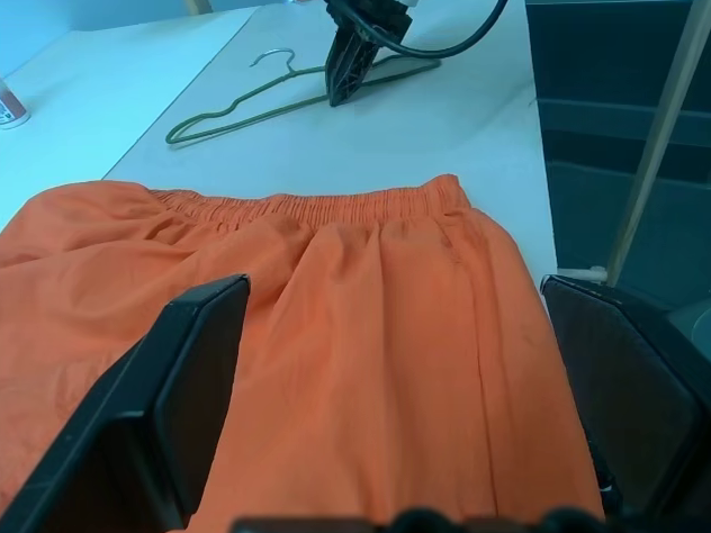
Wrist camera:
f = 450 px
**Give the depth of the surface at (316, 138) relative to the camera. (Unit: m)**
Roughly 0.404 meters from the viewpoint.

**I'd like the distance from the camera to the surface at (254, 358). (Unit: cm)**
I'd say 24.2 centimeters.

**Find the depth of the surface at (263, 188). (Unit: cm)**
37.1 centimeters or so.

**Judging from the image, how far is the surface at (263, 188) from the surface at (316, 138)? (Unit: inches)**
The distance is about 2.9 inches.

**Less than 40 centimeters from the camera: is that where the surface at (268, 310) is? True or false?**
true

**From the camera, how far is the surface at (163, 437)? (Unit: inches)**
Looks like 2.4 inches.

